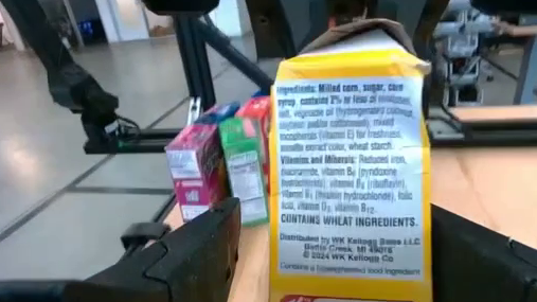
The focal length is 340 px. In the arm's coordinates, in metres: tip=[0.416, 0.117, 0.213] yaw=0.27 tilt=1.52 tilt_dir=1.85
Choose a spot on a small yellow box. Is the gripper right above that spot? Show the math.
Small yellow box: pixel (352, 292)
Where the gripper would land: (319, 209)
Gap right in the picture ≈ 0.005 m
Gap up in the picture ≈ -0.029 m
Picture right, in the arm's axes = (cos(yaw), sin(yaw)) = (cos(0.27), sin(0.27)) = (0.964, 0.267)
Picture up, in the arm's axes = (-sin(yaw), cos(yaw)) = (-0.267, 0.964)
Move = gap right · picture right + gap up · picture up = 0.005 · (0.964, 0.267) + (-0.029) · (-0.267, 0.964) = (0.013, -0.027) m
Target = tip + move = (0.416, 0.117) + (0.013, -0.027) = (0.429, 0.090) m
Distance to move = √(0.013² + (-0.027)²) = 0.030 m
Lined up (within 0.02 m)? 0.030 ≥ 0.02, so no
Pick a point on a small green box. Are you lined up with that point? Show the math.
Small green box: pixel (238, 129)
Where the gripper would land: (319, 209)
Gap right in the picture ≈ -0.077 m
Gap up in the picture ≈ 0.296 m
Picture right, in the arm's axes = (cos(yaw), sin(yaw)) = (cos(0.27), sin(0.27)) = (0.964, 0.267)
Picture up, in the arm's axes = (-sin(yaw), cos(yaw)) = (-0.267, 0.964)
Move = gap right · picture right + gap up · picture up = -0.077 · (0.964, 0.267) + 0.296 · (-0.267, 0.964) = (-0.153, 0.265) m
Target = tip + move = (0.416, 0.117) + (-0.153, 0.265) = (0.263, 0.382) m
Distance to move = √((-0.153)² + 0.265²) = 0.306 m
Lined up (within 0.02 m)? 0.306 ≥ 0.02, so no
